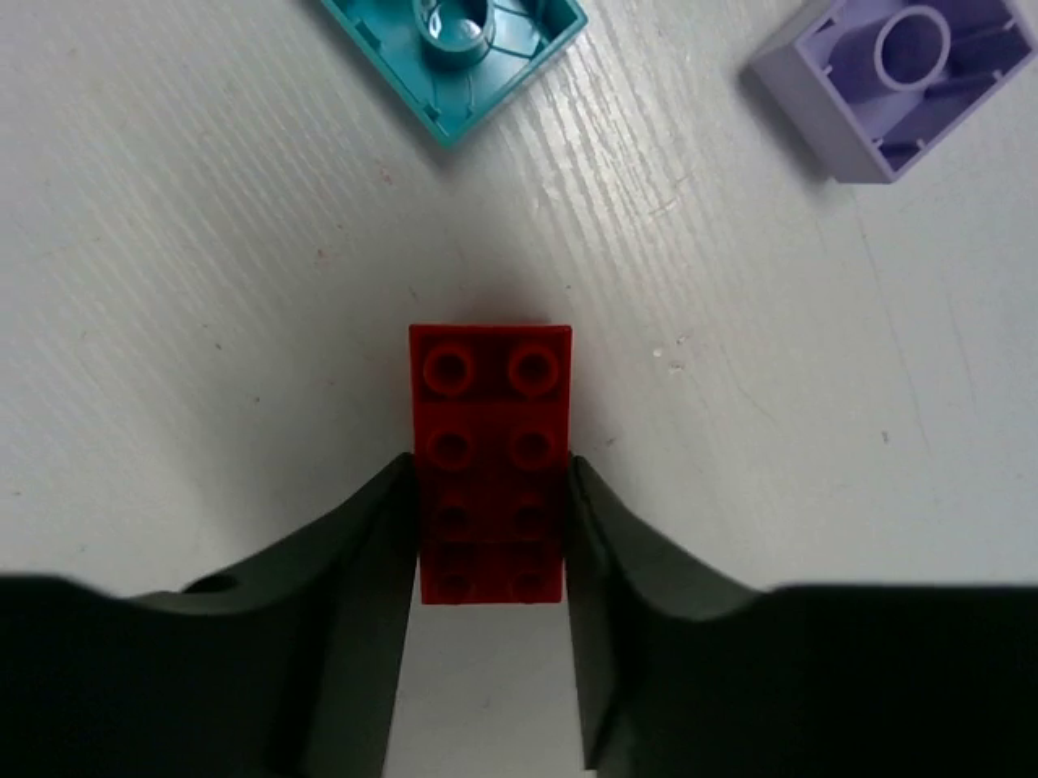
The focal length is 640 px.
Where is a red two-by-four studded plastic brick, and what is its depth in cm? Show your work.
Pixel: (490, 391)
Endpoints: (416, 464), (566, 464)
Span in pixels = 566 - 416 = 150 px
True span ~ 3.1 cm
Distance from the camera = focal length * true span / span in pixels = 640 * 3.1 / 150 = 13.2 cm
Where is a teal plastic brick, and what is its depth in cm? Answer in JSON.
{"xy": [456, 39], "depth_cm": 11.1}
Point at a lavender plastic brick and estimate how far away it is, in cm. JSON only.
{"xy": [892, 73], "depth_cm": 11.5}
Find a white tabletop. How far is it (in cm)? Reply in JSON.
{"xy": [197, 292], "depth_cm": 13.5}
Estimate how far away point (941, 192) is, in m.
0.14
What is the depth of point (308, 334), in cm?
13.9
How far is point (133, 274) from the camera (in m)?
0.13
